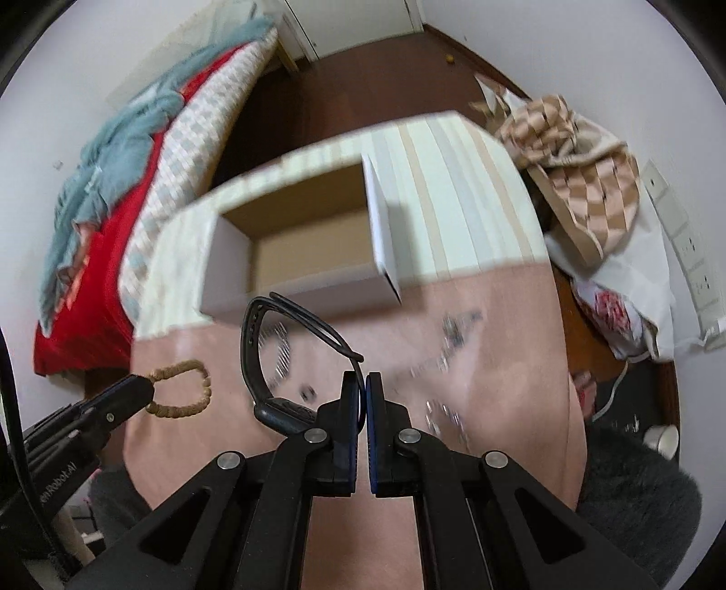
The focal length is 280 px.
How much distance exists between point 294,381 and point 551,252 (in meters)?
0.65

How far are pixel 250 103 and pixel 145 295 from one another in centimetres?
181.7

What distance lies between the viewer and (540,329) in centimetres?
19.7

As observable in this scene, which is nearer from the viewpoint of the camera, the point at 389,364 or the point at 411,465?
the point at 411,465

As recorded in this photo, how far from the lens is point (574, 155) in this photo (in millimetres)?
421

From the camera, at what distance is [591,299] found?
0.45 metres

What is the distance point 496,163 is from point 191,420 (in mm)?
458

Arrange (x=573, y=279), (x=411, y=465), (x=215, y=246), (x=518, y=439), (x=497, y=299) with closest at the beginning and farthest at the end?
(x=411, y=465) → (x=518, y=439) → (x=497, y=299) → (x=215, y=246) → (x=573, y=279)

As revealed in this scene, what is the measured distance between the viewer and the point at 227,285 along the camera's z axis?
0.880 feet

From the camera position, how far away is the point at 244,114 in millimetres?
1402

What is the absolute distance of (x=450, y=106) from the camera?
89.3 cm

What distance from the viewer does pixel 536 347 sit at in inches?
7.62

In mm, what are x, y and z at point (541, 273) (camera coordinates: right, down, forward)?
(159, -31, 210)

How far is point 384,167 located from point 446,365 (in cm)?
22.8

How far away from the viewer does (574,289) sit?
1.679ft

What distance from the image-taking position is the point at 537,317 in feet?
0.66

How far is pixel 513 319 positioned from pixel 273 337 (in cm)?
22.2

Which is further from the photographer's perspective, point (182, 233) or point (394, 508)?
point (182, 233)

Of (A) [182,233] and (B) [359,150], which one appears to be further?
(A) [182,233]

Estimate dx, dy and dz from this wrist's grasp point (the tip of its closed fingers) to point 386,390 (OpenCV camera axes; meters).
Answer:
(0.020, 0.030, 0.092)

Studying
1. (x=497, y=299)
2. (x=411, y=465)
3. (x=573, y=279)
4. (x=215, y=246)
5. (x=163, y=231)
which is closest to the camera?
(x=411, y=465)

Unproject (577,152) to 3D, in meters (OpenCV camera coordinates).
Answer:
(0.495, -0.356, 0.419)

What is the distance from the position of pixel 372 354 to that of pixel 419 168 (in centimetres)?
20.6

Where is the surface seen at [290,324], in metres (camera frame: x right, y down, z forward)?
(-0.069, 0.015, 0.267)

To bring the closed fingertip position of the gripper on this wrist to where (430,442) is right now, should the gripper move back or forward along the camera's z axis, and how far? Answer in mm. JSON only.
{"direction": "back", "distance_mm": 56}

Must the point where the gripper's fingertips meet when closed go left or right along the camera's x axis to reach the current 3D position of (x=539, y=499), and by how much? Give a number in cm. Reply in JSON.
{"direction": "right", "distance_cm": 4.3}

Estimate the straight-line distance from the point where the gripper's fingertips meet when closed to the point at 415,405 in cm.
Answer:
10.0
